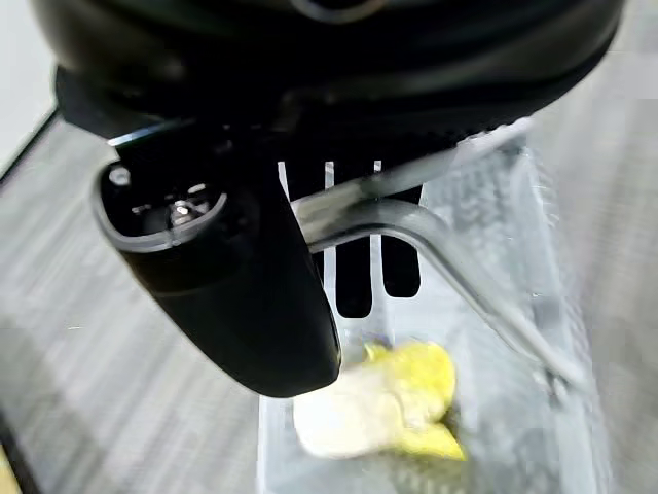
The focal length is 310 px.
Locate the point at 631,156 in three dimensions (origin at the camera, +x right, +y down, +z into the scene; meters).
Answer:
(0.595, -0.194, 0.600)

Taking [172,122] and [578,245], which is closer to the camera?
[172,122]

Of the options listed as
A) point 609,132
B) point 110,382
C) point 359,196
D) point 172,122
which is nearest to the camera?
point 172,122

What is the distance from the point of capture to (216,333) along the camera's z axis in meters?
0.060

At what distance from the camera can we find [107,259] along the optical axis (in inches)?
42.88

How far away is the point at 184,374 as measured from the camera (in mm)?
777

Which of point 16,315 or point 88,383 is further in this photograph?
point 16,315

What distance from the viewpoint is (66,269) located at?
3.802 ft

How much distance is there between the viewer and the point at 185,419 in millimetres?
720

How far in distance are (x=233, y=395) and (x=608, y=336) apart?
0.720 metres

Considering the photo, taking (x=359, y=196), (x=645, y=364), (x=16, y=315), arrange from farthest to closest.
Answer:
(x=16, y=315), (x=645, y=364), (x=359, y=196)

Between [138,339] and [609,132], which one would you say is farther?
[138,339]

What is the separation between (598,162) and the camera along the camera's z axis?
2.032 feet

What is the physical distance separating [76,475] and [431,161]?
1.108 m

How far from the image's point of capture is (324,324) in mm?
73

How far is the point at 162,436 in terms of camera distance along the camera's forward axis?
724 mm

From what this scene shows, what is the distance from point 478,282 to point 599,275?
59.4 cm

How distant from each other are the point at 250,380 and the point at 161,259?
0.040m

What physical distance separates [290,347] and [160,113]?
2.00 inches

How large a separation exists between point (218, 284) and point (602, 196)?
0.773m

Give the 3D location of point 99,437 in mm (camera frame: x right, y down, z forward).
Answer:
(-585, 465, 789)

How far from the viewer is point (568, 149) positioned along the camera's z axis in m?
0.652

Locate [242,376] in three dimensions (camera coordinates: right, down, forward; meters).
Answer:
(-0.020, 0.028, 0.072)
